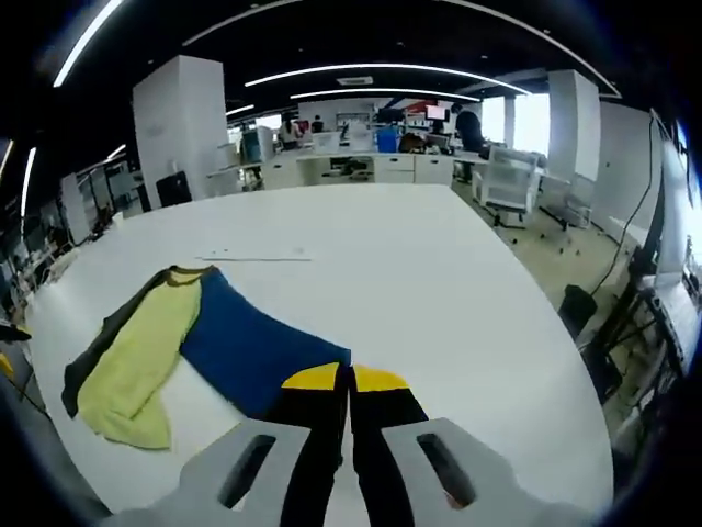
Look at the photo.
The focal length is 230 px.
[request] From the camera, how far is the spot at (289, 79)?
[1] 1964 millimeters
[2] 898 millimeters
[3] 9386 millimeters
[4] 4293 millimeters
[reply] 4
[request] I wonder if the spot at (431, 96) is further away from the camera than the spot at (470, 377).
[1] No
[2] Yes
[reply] 2
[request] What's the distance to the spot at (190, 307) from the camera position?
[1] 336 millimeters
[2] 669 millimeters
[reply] 1
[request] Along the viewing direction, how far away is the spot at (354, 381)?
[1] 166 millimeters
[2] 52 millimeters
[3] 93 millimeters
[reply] 3
